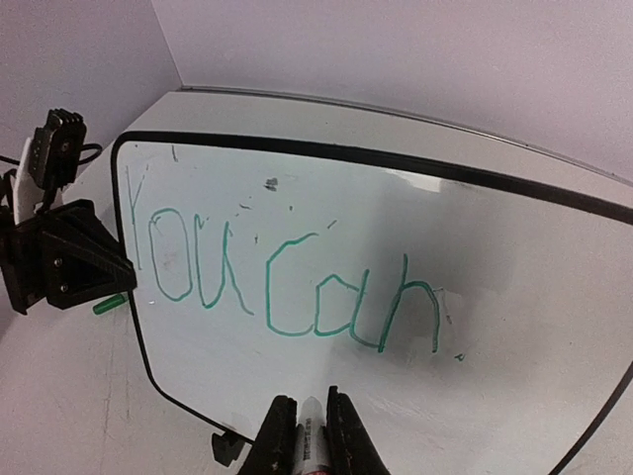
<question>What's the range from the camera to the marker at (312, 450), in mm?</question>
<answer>~68 mm</answer>
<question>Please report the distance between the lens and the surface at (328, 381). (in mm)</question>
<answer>~166 mm</answer>
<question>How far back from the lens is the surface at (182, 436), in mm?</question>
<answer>~245 mm</answer>
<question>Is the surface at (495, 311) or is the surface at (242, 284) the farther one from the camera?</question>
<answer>the surface at (242, 284)</answer>
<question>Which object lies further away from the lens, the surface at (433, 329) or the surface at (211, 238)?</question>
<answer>the surface at (211, 238)</answer>
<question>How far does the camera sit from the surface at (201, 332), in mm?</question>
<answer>~196 mm</answer>
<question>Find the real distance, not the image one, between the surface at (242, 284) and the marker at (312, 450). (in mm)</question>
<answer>~109 mm</answer>
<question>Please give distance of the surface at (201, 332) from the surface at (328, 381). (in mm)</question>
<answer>~83 mm</answer>
